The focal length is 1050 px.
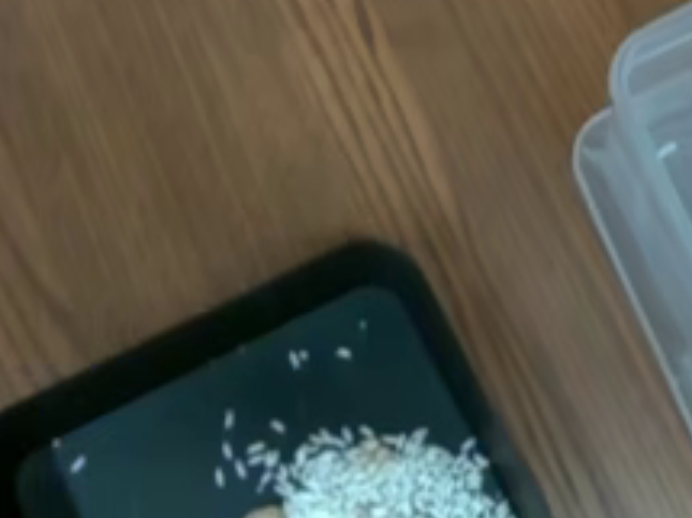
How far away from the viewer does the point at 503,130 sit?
45.3 centimetres

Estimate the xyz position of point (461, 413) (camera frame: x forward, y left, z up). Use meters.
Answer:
(0.425, -0.048, -0.063)

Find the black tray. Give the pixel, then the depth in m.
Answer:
[107,503], 0.427 m

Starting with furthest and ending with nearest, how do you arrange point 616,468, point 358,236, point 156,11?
point 156,11 → point 358,236 → point 616,468

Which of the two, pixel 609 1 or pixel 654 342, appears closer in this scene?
pixel 654 342

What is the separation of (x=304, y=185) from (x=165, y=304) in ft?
0.24

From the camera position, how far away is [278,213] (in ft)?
1.48

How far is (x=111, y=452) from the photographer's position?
43.1 cm

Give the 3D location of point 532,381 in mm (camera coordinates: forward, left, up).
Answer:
(427, -77, -51)

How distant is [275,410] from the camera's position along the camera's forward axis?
1.409 feet

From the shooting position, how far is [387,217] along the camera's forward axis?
0.45m

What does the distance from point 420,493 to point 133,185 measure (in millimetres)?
173

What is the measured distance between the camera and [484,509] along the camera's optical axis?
1.360 feet

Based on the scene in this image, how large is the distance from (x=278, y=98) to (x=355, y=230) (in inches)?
2.64

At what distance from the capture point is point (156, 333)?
1.450ft

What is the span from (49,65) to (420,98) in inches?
6.09

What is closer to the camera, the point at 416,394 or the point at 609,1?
the point at 416,394

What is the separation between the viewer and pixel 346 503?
1.374ft
